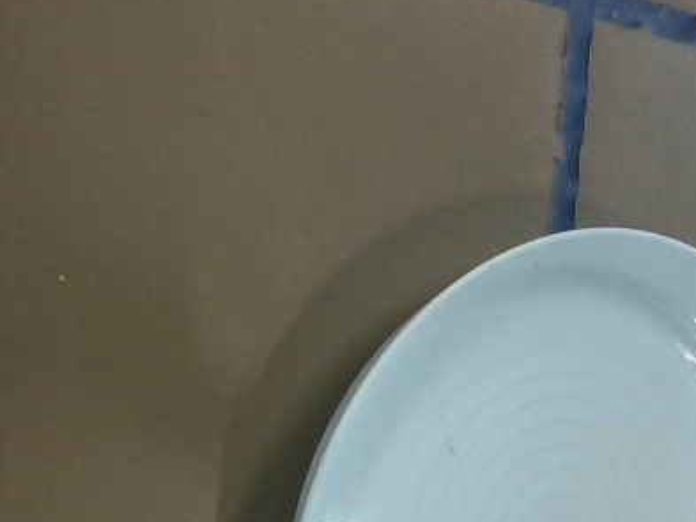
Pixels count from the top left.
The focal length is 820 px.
[request] What distance separates point (305, 183) from the camera? (in cm) Roughly is fine.
[reply] Around 20 cm.
[request] What's the length of the vector from point (89, 377) to point (379, 324)? (in cm) Roughly is fine.
[reply] Around 7 cm.
[request] what is distance of point (688, 457) to the camera
(in cm) Roughly is fine.
[reply] Around 26 cm.
[request] Distance of point (379, 324) from the lens? (in cm) Roughly is fine.
[reply] Around 22 cm.
